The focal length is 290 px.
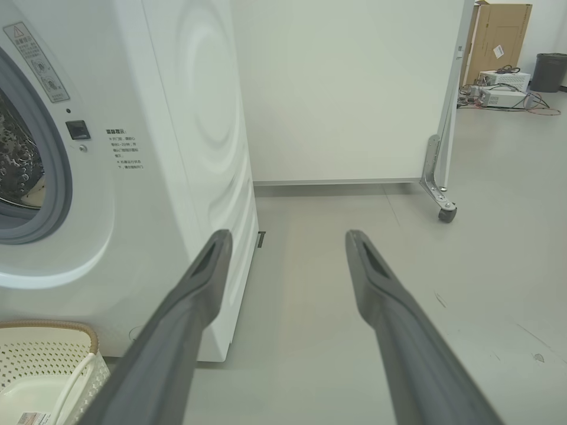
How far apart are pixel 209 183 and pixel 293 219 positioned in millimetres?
559

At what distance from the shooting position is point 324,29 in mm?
807

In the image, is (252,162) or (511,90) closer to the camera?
(252,162)

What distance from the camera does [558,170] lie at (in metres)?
1.234

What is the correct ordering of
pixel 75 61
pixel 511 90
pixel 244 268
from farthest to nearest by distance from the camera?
pixel 511 90 > pixel 244 268 > pixel 75 61

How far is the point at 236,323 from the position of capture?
0.650 metres

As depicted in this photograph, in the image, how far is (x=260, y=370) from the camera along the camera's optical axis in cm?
55.0

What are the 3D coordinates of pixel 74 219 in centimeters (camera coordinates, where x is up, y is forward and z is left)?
(-0.9, 39.6, 29.2)

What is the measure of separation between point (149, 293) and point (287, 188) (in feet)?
2.757

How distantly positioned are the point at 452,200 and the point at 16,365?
130.7 centimetres

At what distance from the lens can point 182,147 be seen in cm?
38.4

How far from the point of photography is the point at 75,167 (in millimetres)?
355

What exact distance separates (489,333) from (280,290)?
0.469 meters

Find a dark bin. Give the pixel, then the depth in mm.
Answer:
(552, 71), 2322 mm

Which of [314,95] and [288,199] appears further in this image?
[288,199]

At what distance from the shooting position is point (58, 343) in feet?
1.639

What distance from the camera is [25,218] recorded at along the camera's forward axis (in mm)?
459

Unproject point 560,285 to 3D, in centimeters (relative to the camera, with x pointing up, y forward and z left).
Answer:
(-17.9, 69.3, -68.3)

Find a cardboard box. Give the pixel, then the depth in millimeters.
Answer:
(495,38), 2464 millimeters
